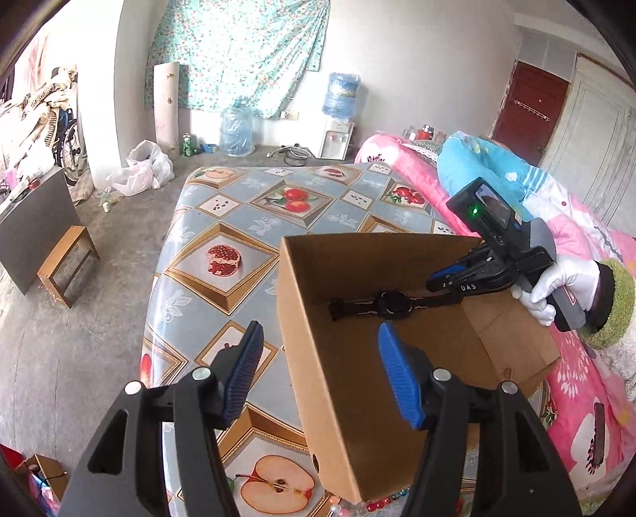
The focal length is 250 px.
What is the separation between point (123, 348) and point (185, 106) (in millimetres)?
1765

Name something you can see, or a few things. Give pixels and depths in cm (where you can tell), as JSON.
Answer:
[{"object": "small wooden stool", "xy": [68, 263]}, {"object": "fruit-pattern cloth", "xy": [223, 255], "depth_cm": 33.8}, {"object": "bead string", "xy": [382, 505]}, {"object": "pink bed", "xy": [588, 382]}]

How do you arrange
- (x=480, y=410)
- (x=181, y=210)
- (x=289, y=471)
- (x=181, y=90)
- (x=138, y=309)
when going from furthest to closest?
(x=181, y=90) > (x=138, y=309) > (x=181, y=210) > (x=289, y=471) > (x=480, y=410)

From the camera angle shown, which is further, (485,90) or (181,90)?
(485,90)

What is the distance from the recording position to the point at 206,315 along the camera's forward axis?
0.876ft

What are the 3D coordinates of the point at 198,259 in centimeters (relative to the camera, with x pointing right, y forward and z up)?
(-17.2, 32.1, 1.2)

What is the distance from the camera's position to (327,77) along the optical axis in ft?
4.989

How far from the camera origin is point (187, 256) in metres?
0.320

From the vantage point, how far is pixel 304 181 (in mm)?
534

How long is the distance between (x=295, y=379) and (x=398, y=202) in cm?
47.0

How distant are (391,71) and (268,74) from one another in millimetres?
1030

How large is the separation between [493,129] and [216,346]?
3253 millimetres

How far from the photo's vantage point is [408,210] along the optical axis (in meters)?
0.523

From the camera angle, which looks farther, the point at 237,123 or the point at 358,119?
the point at 358,119

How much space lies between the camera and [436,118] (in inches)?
73.76

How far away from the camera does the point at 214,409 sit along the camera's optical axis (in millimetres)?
62

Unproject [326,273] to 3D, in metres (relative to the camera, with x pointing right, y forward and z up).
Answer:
(0.009, 0.272, -0.005)

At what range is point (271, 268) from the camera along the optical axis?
341mm
